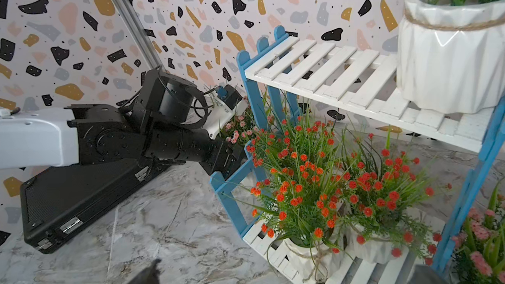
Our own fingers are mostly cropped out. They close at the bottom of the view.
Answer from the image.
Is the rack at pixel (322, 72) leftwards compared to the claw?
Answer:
nope
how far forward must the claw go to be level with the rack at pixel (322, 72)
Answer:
9.6in
